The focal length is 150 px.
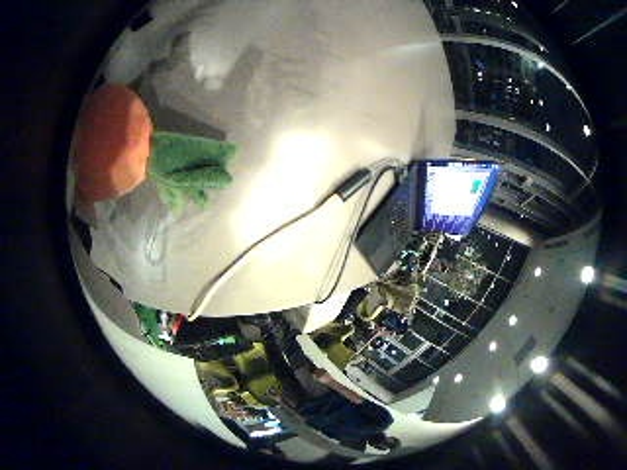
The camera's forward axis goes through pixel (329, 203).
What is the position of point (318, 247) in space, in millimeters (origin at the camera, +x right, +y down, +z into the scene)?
(-22, 81, 223)

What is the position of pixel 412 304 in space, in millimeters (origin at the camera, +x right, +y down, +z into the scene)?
(699, 942, 987)

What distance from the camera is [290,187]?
0.16m

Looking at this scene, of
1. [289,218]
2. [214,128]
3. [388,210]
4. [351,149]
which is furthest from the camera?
[388,210]

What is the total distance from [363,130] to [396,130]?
10.3cm

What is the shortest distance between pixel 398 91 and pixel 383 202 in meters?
0.23

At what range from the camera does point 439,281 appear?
4.11 metres

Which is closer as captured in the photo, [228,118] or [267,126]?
[228,118]

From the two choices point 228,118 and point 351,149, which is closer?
point 228,118

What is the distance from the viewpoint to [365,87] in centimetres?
17.4

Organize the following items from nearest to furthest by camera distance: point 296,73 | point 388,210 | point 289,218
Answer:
point 296,73 → point 289,218 → point 388,210

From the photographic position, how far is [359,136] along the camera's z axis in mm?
199

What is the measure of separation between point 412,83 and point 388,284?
1399mm

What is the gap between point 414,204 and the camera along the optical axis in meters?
0.42

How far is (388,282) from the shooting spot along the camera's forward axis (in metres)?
1.14

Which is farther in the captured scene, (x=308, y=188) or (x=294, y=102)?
(x=308, y=188)

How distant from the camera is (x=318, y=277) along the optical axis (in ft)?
0.82

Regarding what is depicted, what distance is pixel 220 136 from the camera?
0.317 feet

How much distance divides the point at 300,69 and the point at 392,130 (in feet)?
0.65

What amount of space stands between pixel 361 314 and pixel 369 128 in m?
3.30

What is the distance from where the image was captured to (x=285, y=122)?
0.423 feet

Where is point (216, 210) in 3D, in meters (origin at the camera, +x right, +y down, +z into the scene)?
(-0.107, 0.013, 0.113)

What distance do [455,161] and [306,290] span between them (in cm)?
42.6
